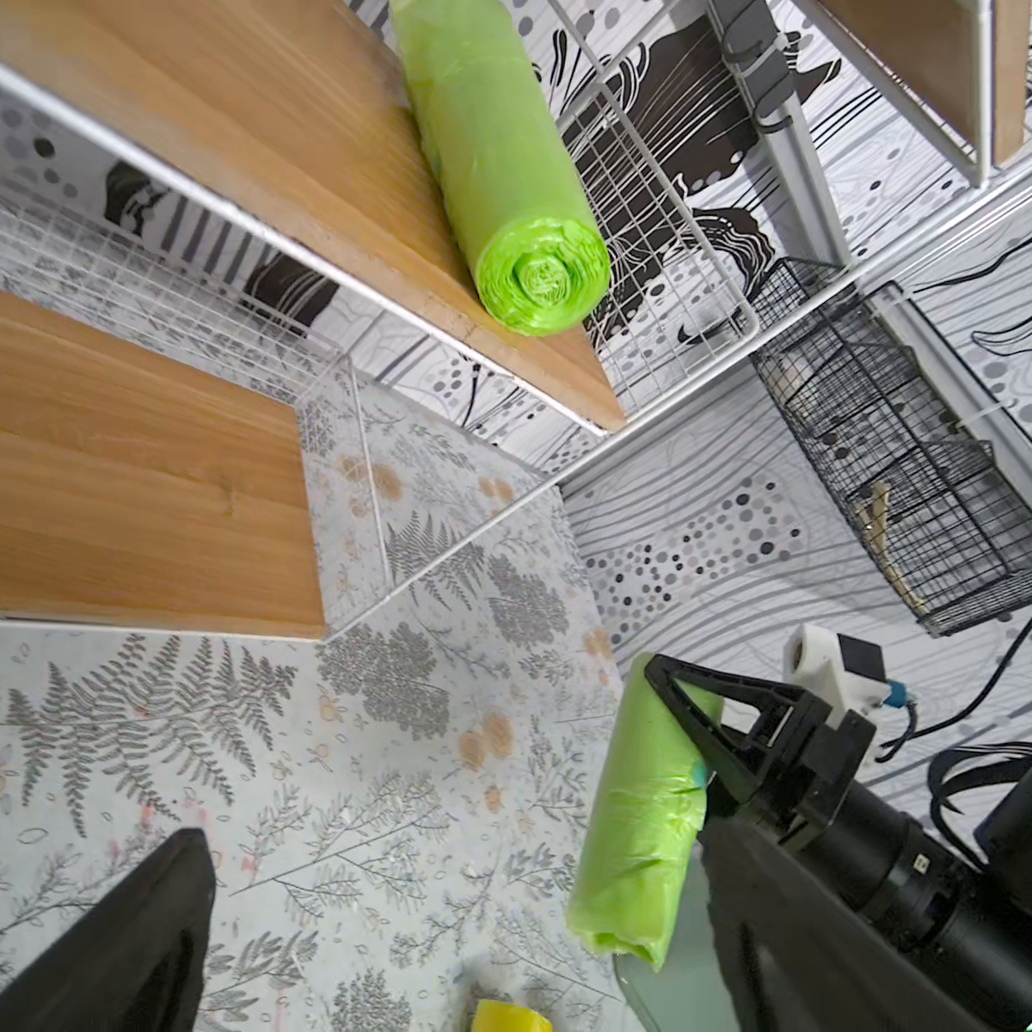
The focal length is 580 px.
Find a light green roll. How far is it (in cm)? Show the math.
Position in the image: (514, 199)
Endpoints: (437, 181), (558, 134)
Apparent size = √((558 - 437)² + (181 - 134)²) = 130 px
Real size ≈ 4.7 cm
Distance = focal length · real size / apparent size = 580 · 4.7 / 130 = 21.0 cm
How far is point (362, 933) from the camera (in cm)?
33.8
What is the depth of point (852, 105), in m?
0.52
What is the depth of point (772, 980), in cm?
7.0
